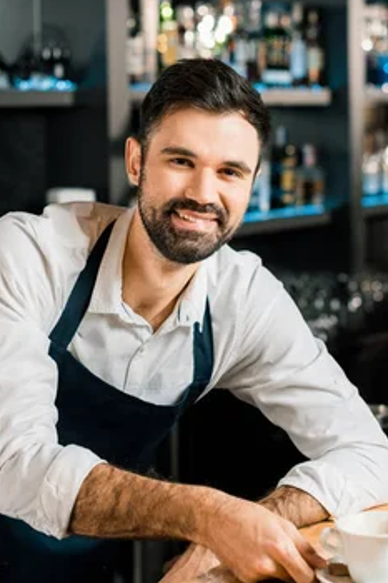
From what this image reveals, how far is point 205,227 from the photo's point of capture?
7.17ft

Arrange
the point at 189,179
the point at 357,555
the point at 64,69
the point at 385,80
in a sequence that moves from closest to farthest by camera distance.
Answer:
1. the point at 357,555
2. the point at 189,179
3. the point at 64,69
4. the point at 385,80

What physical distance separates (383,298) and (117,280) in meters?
3.43

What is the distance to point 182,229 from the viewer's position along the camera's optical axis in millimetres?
2182

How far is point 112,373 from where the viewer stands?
7.64 feet

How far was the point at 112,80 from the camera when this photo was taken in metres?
3.99

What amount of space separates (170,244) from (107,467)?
42cm

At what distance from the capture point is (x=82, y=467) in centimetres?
195

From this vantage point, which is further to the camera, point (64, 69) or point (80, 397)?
point (64, 69)

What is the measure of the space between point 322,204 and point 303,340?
124 inches

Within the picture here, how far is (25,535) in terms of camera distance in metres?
2.26

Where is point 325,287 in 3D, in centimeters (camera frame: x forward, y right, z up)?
(510, 52, 2)

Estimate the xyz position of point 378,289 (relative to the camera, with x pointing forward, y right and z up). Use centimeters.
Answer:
(544, 78, 1)

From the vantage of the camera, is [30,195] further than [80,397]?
Yes

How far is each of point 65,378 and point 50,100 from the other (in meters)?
1.81

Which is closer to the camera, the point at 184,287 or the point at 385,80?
the point at 184,287

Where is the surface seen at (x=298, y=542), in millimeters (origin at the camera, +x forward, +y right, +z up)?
(1857, 149, -355)

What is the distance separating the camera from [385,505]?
223cm

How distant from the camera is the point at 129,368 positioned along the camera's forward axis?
2326 mm

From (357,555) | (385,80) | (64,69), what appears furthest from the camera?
(385,80)

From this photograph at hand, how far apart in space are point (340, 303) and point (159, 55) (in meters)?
1.26

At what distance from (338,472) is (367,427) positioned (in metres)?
0.16

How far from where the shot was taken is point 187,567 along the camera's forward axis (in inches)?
80.4
